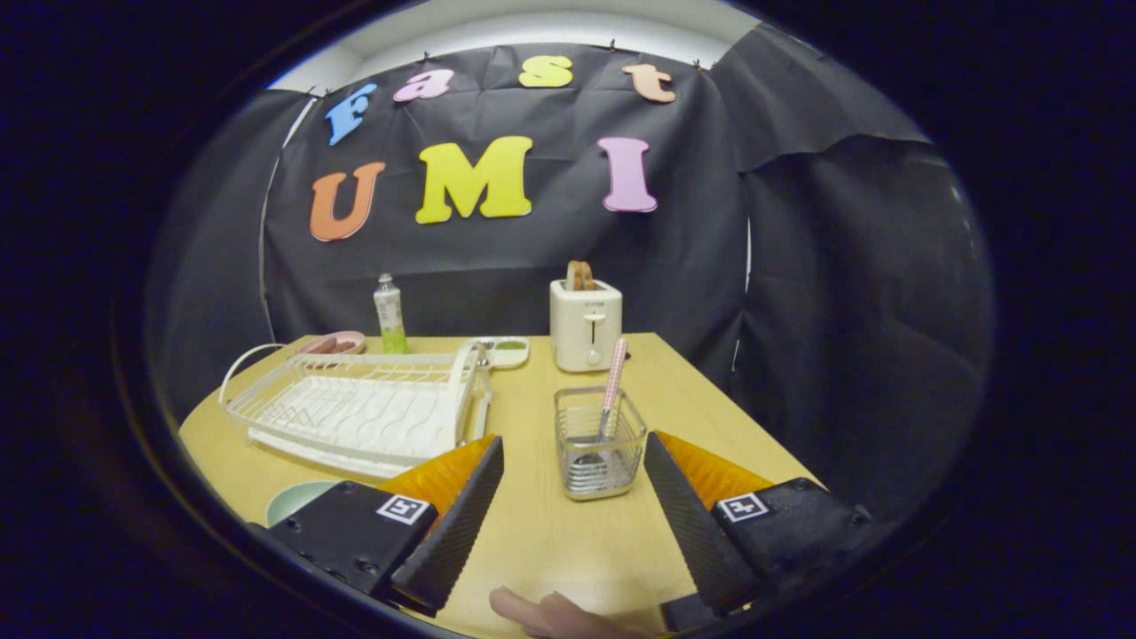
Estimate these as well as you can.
Question: A tight bounding box around the green bottle at (388, 315) must grow to also include the cream toaster. Which side edge has to be pushed outward, the right or left one?
Answer: right

Question: For the shortest reach from an image edge to the green bottle at (388, 315), should the arm enter from the left or right edge?
Answer: left

